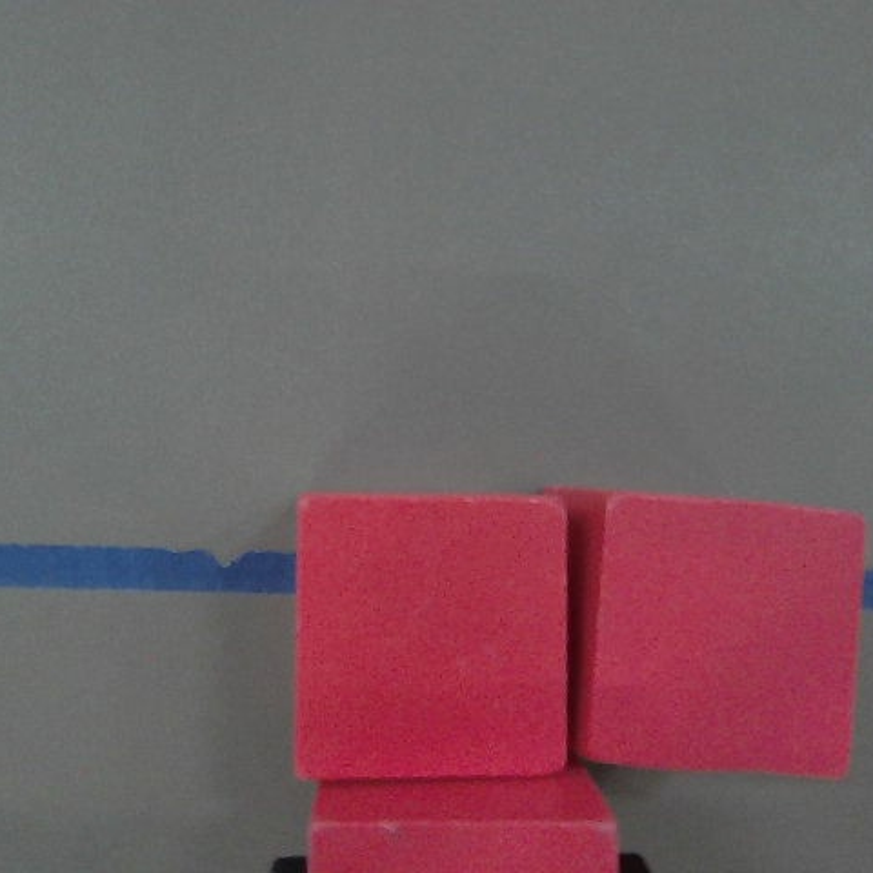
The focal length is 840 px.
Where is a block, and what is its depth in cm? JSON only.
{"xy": [431, 595], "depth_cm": 15.8}
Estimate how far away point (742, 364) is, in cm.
21.5
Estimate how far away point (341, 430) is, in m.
0.206
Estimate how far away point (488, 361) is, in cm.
21.0
